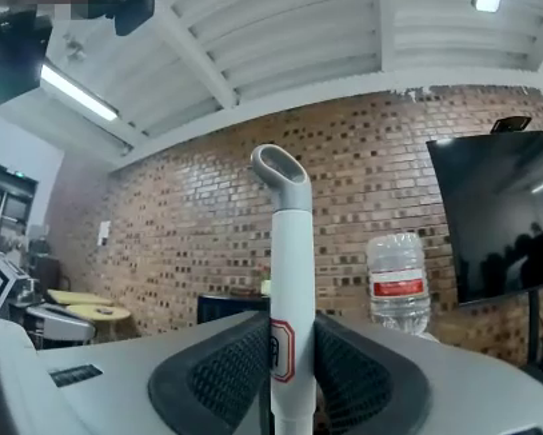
farther from viewpoint pixel 394,300 vs the white handle at pixel 288,268 = pixel 394,300
range to pixel 184,272 (centimeters) = 163.9
dist the white handle at pixel 288,268 to pixel 355,124 (centimeters) = 159.9
measured depth of pixel 471,252 (centimeters) = 58.1
farther object (pixel 350,176 | pixel 135,280) = pixel 135,280
